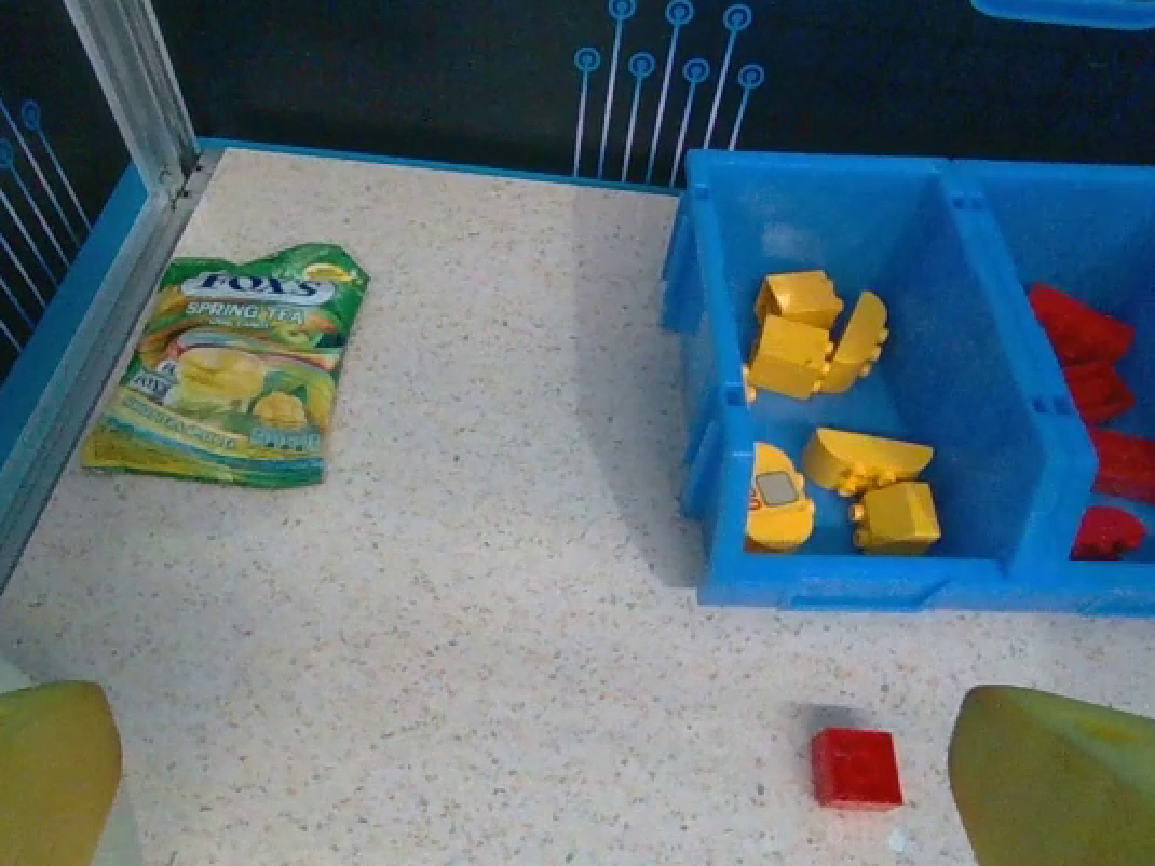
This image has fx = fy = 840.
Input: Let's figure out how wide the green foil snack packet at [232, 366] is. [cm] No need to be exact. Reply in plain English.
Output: About 12 cm across.
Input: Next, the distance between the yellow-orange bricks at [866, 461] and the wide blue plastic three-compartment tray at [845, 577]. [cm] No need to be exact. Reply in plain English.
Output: Just about 9 cm.
